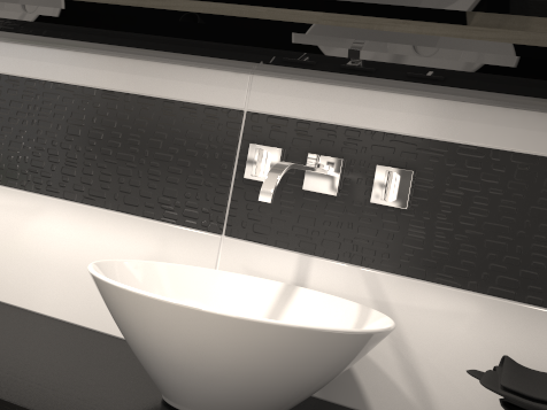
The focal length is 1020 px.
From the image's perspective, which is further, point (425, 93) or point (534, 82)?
point (425, 93)

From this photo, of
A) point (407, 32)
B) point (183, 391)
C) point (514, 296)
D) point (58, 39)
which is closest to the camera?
point (183, 391)

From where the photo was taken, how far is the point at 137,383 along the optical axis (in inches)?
76.4

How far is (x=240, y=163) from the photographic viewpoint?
2224 millimetres

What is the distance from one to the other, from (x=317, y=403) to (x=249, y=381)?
43 centimetres

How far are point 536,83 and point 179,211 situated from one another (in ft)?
2.77

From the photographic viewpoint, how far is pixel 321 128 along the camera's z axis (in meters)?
2.15

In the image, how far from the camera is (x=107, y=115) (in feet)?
7.79

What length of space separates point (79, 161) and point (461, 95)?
0.94m

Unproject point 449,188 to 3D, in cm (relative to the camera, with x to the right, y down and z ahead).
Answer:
(34, -3, 203)

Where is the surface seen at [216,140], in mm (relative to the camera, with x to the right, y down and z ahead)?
(-126, -142, 2252)

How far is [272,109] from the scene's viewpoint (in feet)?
7.21

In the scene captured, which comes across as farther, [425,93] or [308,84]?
[308,84]

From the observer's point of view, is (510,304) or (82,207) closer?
(510,304)

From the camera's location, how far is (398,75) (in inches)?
76.6

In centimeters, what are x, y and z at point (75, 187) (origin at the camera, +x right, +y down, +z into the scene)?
(-47, -4, 240)

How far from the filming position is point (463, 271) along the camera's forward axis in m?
2.02

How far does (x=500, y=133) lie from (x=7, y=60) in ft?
4.07

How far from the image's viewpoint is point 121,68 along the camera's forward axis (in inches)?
93.1

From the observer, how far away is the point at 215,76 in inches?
88.9

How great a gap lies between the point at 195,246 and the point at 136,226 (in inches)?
6.4

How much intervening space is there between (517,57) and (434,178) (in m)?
0.34

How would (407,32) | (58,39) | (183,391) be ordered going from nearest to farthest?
(183,391), (407,32), (58,39)
